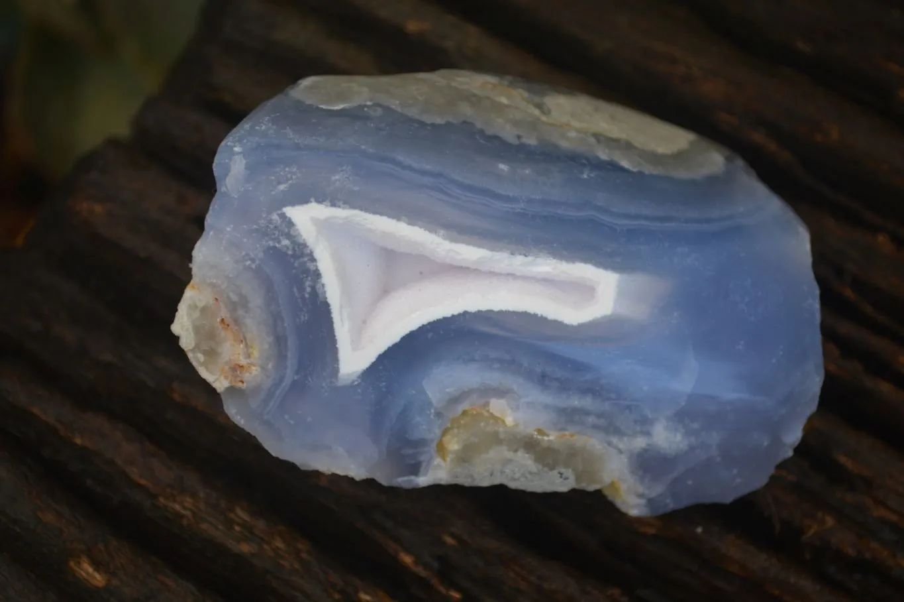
* **viewer distance to the mineral specimen located at 502,292:** 12.8 centimetres.
* **the surface at 800,382 camera range:** 13.3 centimetres.
* **depth of the surface at 729,105:** 16.1 centimetres.
* **sensor-to-surface at 528,477 distance:** 13.8 centimetres.
